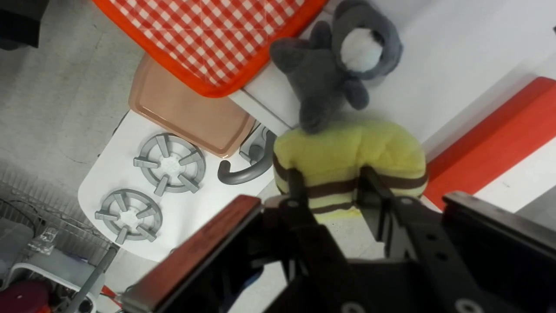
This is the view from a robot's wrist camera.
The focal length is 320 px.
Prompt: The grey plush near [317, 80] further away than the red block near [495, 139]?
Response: Nope.

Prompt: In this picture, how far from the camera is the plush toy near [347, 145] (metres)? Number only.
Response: 0.160

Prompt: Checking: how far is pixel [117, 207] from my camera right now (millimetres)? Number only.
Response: 685

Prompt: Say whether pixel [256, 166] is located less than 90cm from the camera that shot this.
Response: Yep.

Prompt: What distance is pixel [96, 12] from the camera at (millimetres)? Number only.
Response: 953

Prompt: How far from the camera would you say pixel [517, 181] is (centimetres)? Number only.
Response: 20.7

